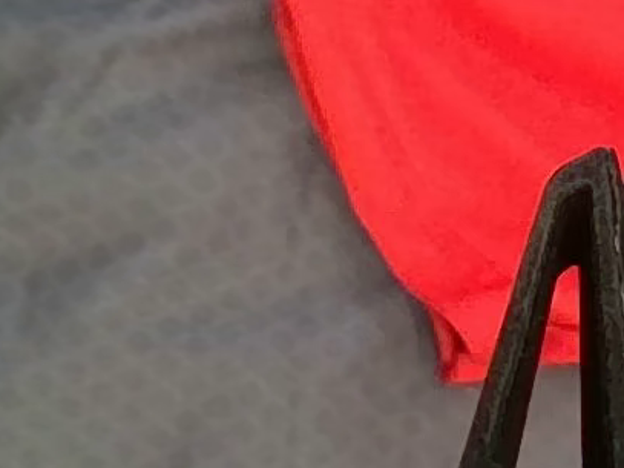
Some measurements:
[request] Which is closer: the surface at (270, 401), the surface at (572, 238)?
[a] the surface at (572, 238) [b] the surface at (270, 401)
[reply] a
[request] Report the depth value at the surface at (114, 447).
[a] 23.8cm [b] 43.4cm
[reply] a
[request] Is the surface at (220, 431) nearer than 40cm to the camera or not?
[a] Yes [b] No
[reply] a
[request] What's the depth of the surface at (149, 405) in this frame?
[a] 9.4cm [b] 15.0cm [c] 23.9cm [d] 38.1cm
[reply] c
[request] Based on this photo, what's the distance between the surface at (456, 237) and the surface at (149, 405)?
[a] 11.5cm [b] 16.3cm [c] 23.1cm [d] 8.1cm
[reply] d
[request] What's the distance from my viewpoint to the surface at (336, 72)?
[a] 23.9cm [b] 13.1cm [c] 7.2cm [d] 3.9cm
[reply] a
